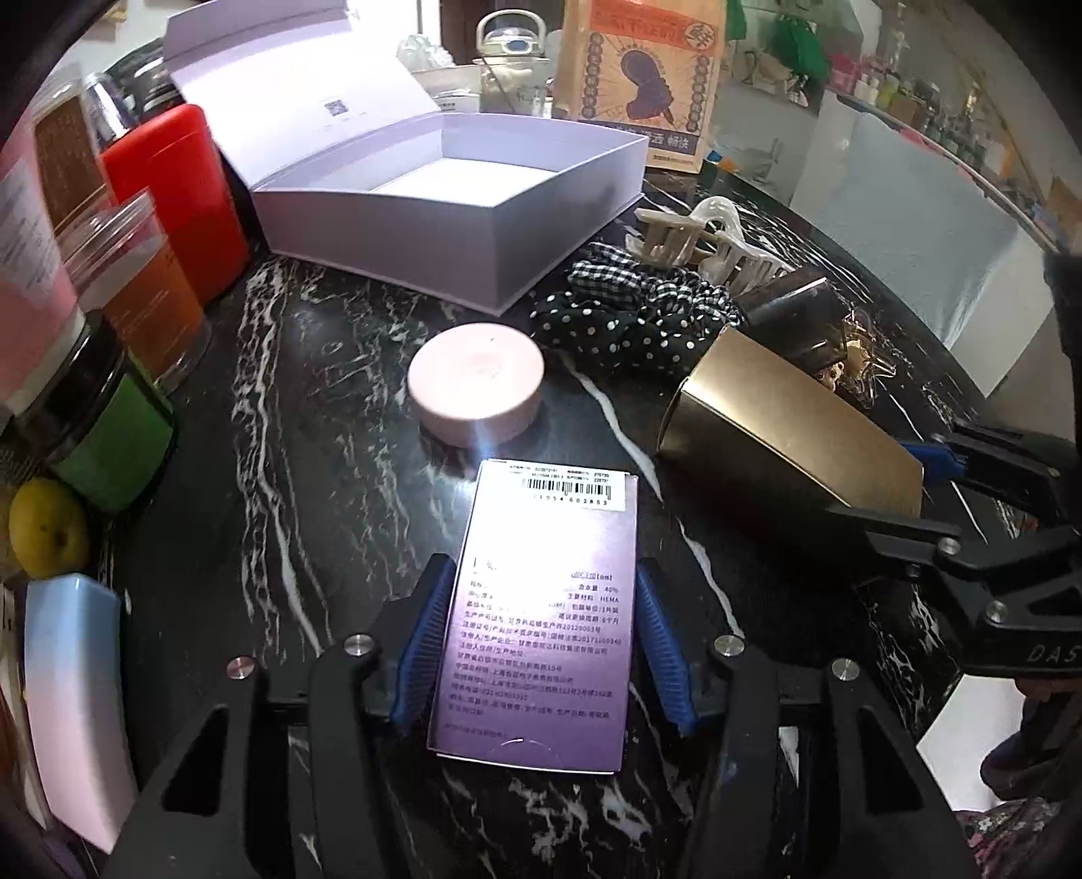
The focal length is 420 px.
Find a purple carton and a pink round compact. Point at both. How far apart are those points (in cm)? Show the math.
Purple carton: at (531, 691), depth: about 9.4 cm
Pink round compact: at (475, 379), depth: about 14.3 cm
Difference across the image: about 8.9 cm
Depth difference = 14.3 - 9.4 = 4.9 cm
Straight-line distance = sqrt(difference across the image^2 + depth difference^2) = sqrt(8.9^2 + 4.9^2) = 10.2 cm
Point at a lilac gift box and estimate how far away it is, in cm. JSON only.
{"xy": [460, 209], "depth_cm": 15.5}
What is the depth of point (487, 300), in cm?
19.1
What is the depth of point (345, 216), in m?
0.187
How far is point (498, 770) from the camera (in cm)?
9.4
